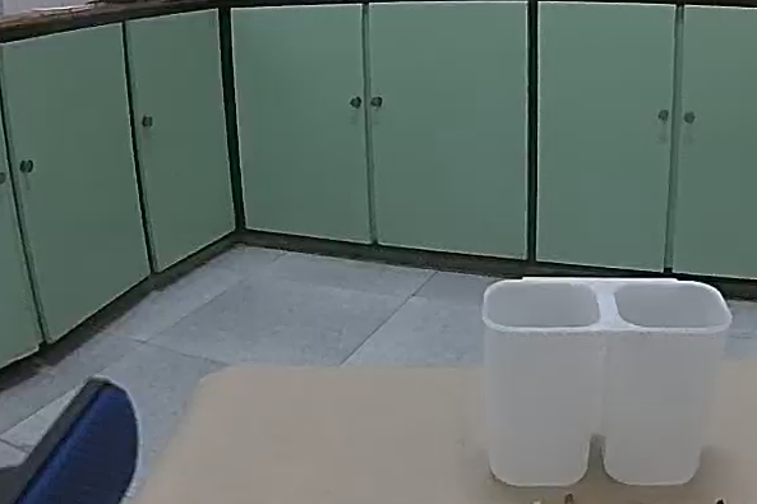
The real width of the white two-compartment holder seen at 615,361 is roughly 140 millimetres.
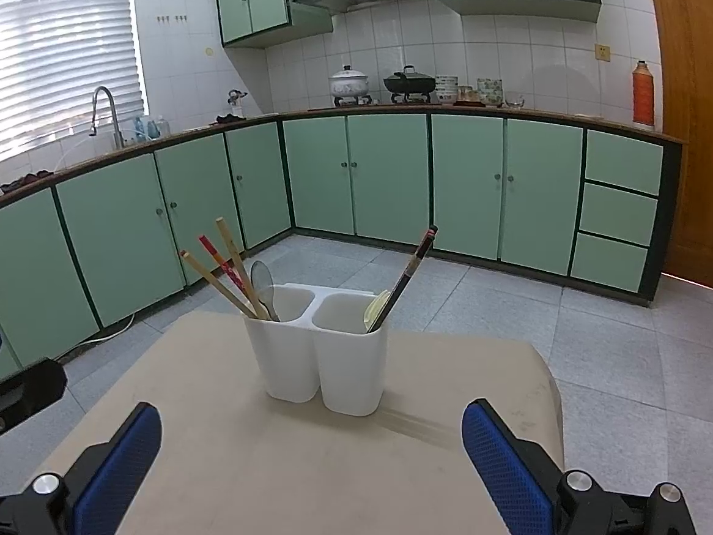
The real width of the white two-compartment utensil holder seen at 319,341 is roughly 142 millimetres.
